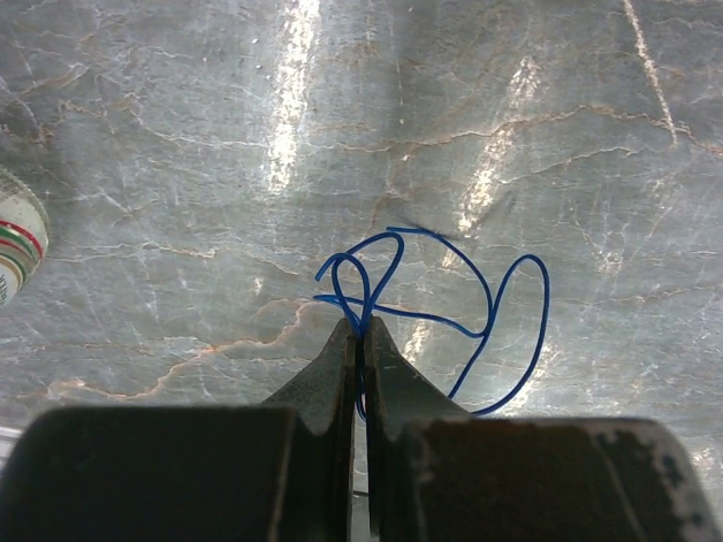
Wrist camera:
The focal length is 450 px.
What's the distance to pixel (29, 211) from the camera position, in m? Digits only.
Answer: 0.190
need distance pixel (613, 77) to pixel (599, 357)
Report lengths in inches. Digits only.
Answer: 5.7
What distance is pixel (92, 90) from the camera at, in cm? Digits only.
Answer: 17.1
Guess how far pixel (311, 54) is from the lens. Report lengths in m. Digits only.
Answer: 0.158
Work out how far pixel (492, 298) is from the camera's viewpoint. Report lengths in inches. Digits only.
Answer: 8.6
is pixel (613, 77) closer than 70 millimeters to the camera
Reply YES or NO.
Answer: NO
